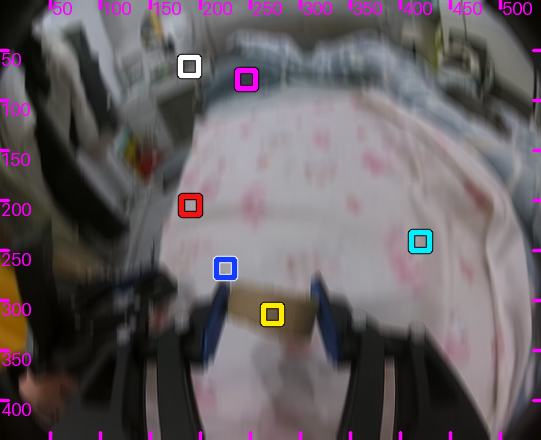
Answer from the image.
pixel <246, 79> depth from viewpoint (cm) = 76.2
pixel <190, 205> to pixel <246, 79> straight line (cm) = 77.9
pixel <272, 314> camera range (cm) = 8.7
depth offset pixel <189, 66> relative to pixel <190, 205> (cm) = 72.3
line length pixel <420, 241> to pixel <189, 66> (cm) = 160.1
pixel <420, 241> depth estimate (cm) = 18.0
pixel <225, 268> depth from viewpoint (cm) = 21.8
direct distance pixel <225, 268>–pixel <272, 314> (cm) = 14.0
